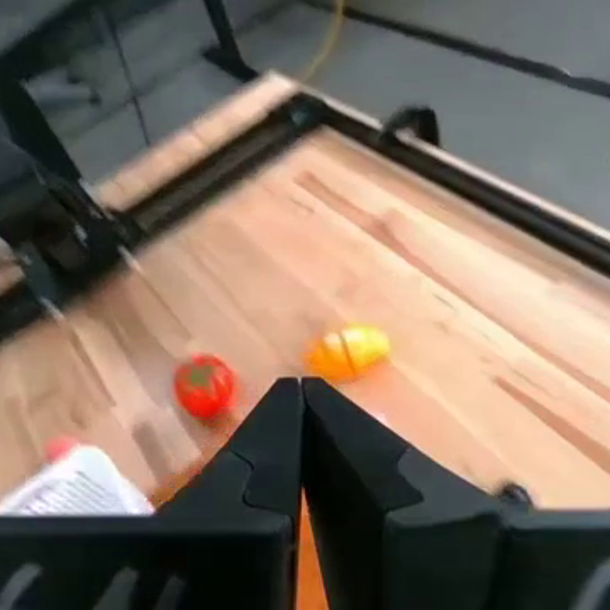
In the real world, how wide is the red tomato at (202,375)? Reply in plain English. The estimated width of the red tomato at (202,375) is 5.4 cm.
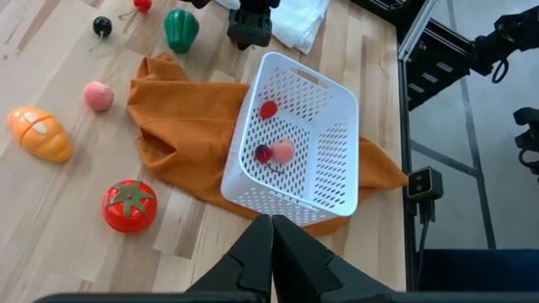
In the real world, how wide is the tomato at (131,202)? Reply in plain English. The estimated width of the tomato at (131,202) is 5.2 cm.
